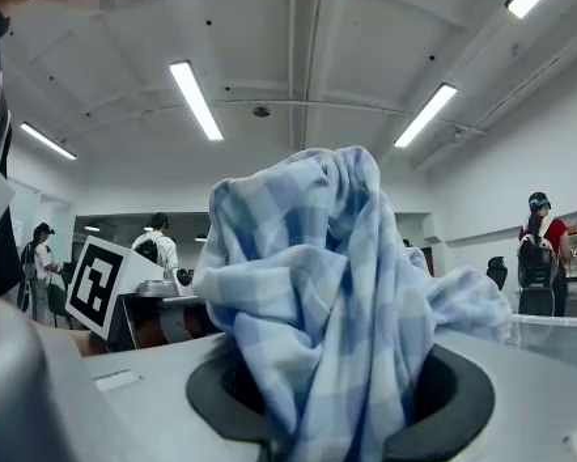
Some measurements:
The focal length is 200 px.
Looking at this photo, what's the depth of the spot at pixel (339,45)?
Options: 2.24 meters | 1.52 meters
1.52 meters
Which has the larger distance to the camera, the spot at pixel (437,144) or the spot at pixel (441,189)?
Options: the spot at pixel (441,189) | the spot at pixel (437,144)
the spot at pixel (441,189)
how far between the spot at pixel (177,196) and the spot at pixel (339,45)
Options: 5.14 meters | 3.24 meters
3.24 meters
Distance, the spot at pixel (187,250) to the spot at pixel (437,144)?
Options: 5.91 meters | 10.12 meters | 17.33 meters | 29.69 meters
5.91 meters
